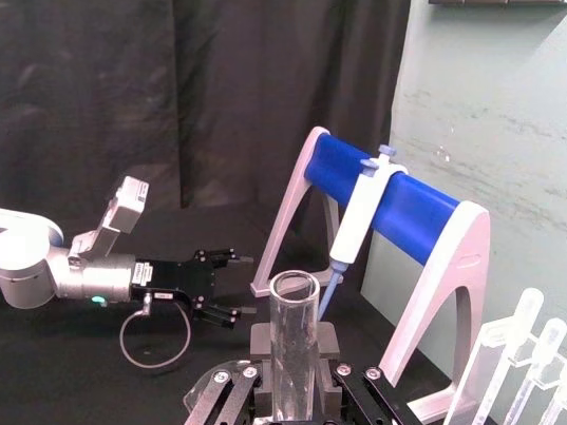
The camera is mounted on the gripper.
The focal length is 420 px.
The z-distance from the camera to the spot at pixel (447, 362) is 95.8 cm.
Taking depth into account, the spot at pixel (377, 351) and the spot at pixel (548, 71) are 51.7 cm apart.
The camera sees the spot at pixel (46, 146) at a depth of 76.2 cm.
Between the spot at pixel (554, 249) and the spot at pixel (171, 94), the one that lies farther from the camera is the spot at pixel (171, 94).
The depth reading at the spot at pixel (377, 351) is 59.9 cm.
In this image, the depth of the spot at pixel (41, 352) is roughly 51.0 cm.
